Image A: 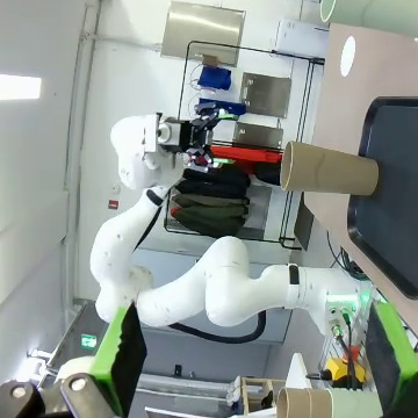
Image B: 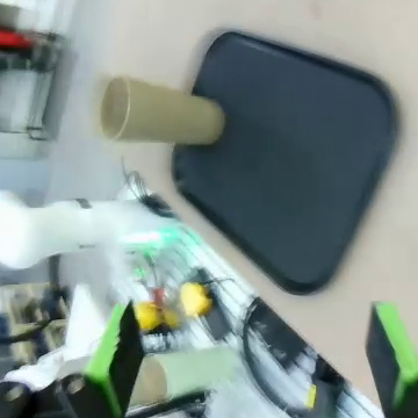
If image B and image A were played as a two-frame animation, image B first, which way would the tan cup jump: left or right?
Right
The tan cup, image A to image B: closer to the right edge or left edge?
Left edge
